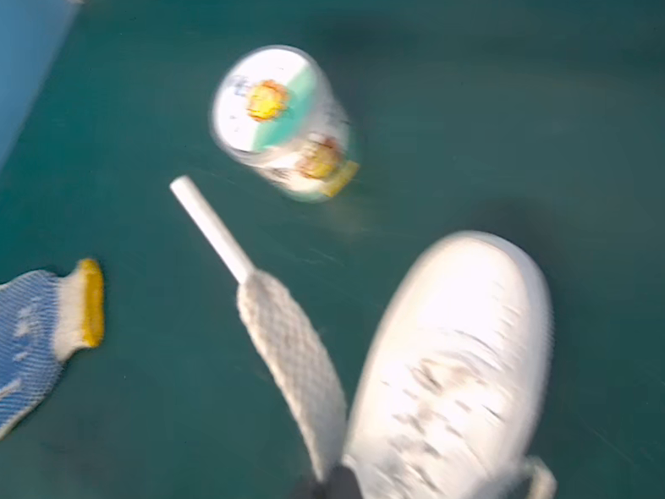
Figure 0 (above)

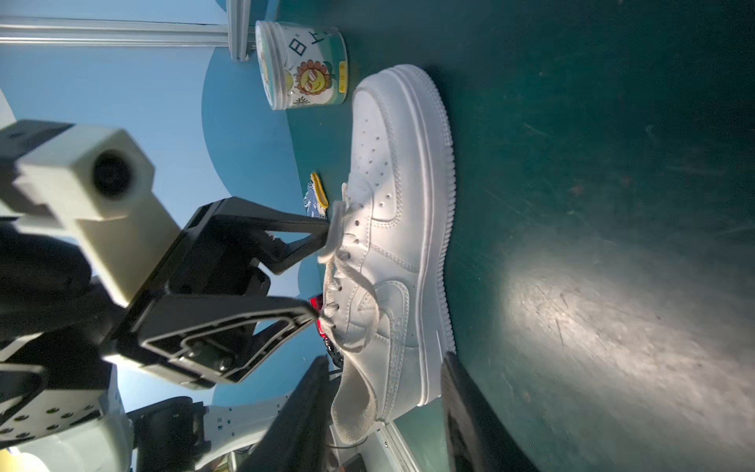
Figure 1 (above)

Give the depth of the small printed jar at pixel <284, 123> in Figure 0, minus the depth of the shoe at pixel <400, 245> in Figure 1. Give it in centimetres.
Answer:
19.5 cm
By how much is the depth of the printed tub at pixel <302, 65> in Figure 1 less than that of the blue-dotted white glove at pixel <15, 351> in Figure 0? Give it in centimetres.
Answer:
25.0 cm
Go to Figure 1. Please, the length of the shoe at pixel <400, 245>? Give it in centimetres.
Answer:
25.5 cm
